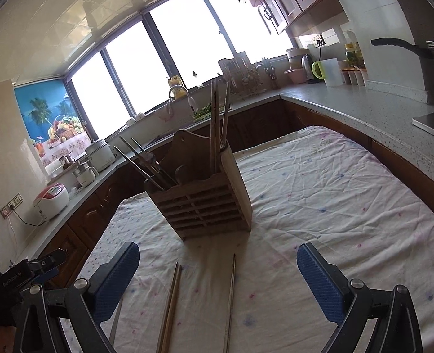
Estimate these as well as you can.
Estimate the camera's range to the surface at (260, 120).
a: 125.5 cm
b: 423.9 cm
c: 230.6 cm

a

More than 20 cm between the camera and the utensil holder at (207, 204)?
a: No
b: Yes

b

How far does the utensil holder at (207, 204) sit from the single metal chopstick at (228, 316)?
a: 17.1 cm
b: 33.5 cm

a

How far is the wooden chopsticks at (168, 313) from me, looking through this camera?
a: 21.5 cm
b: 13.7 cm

a

